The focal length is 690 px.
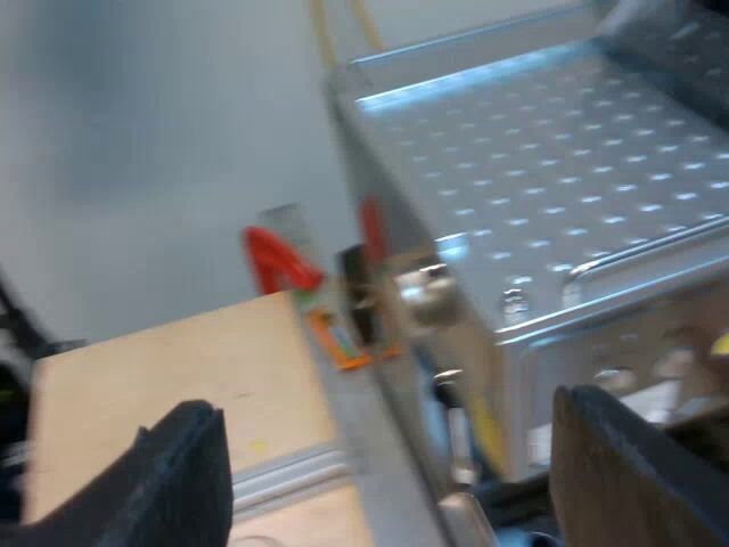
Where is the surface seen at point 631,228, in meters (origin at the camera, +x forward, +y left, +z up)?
(0.294, -0.109, 0.026)

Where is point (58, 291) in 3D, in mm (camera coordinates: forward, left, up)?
(1303, 590, -1)

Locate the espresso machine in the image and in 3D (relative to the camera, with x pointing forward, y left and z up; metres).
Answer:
(534, 160), at (0.343, -0.080, 0.065)

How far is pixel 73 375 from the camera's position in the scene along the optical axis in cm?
73.7

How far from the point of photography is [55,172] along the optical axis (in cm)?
116.2

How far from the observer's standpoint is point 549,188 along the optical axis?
32.4 centimetres

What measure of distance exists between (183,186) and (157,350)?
0.554m

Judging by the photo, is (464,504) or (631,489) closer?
(631,489)

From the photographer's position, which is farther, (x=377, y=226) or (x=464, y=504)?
(x=464, y=504)

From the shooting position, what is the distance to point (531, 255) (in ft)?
0.950

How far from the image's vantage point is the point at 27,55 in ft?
3.423

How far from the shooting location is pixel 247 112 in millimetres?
1178

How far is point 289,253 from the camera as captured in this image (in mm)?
715

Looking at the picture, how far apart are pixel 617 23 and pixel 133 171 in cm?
96.2

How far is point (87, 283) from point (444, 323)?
112.9 cm

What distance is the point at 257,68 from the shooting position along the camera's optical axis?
1.138m

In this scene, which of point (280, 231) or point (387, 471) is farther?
point (280, 231)

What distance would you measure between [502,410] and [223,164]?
1.024 metres
